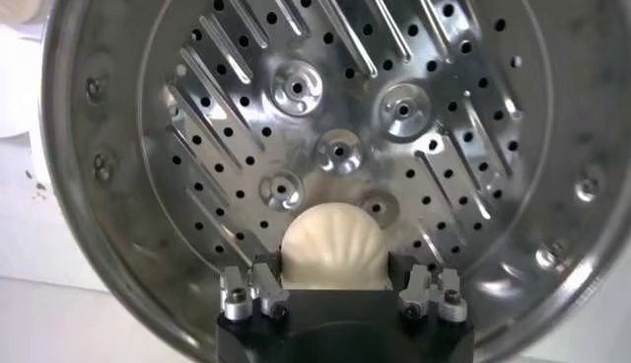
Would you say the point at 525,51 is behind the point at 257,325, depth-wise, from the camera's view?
yes

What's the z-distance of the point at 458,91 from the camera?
about 8.3 inches

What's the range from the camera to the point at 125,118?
about 8.0 inches

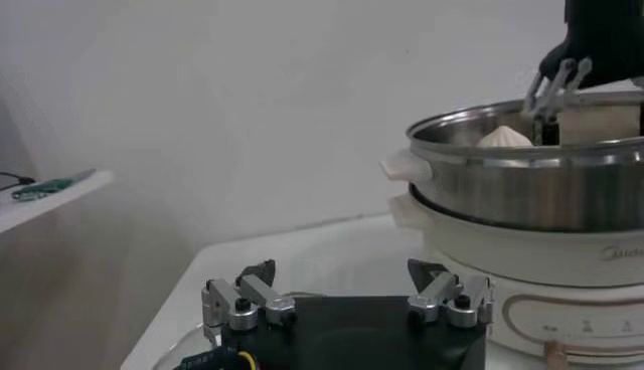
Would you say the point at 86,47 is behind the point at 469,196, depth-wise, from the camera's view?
yes

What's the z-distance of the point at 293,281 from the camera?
about 21.3 inches

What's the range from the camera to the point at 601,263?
about 10.6 inches

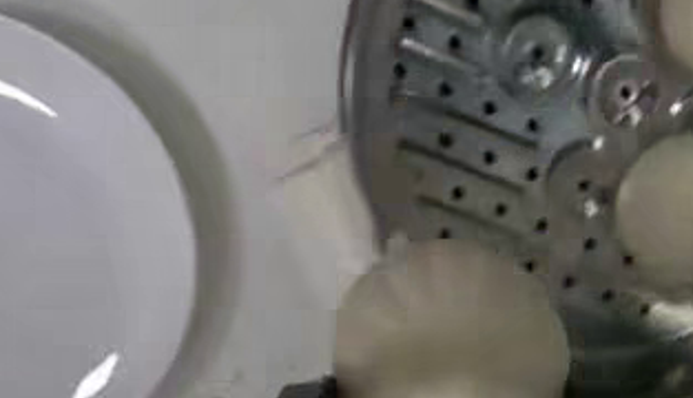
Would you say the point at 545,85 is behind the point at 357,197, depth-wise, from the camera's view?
yes

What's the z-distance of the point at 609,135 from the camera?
about 14.6 inches

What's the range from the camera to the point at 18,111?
about 19.5 inches

